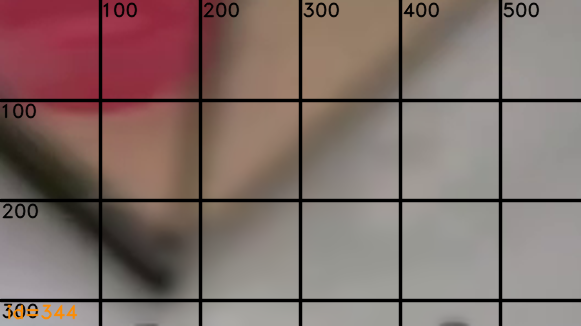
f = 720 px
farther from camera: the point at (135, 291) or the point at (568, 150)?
point at (568, 150)
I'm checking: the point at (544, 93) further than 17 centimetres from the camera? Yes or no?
yes
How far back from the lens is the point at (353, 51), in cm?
34.2
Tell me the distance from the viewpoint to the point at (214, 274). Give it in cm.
30.4
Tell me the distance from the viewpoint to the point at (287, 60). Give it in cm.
32.7
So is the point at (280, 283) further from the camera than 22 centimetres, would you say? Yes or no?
yes
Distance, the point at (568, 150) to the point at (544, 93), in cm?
4.2
